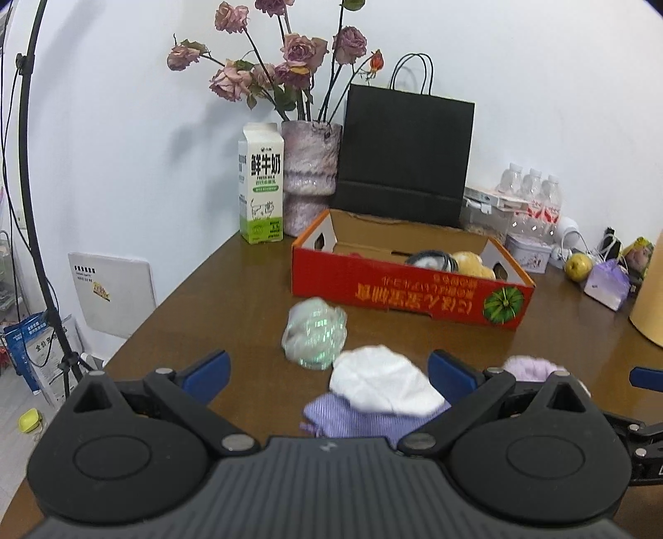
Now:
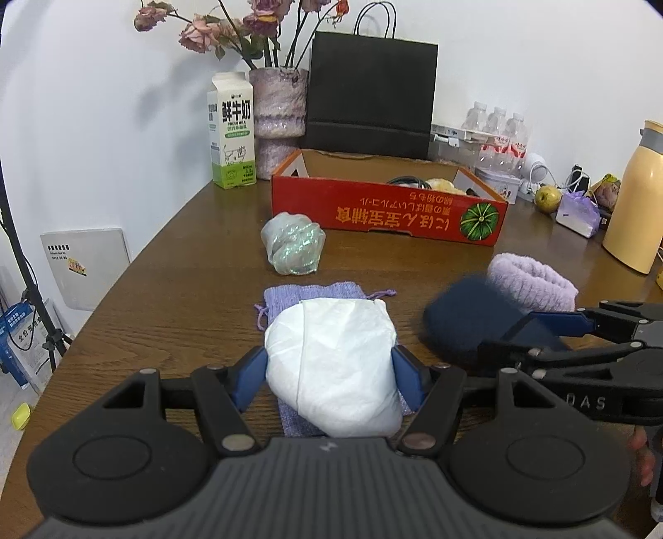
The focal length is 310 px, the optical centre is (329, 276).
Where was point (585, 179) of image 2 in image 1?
[617, 244]
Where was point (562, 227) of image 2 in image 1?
[590, 299]
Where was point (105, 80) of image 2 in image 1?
[139, 112]
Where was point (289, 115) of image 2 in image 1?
[319, 173]
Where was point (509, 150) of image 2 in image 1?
[543, 214]
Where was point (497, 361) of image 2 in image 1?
hidden
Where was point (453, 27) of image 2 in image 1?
[491, 82]
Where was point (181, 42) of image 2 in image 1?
[212, 88]
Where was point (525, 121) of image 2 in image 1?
[560, 184]
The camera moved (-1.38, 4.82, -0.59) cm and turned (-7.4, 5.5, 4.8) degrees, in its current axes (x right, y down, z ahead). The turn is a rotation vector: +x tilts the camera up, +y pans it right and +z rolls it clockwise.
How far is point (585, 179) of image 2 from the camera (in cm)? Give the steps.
Same point in image 1: (617, 244)
Lens distortion: too large to triangulate
Depth ≈ 65.2 cm
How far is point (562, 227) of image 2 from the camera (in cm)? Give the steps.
Same point in image 1: (590, 299)
Lens distortion: too large to triangulate
Depth ≈ 54.2 cm
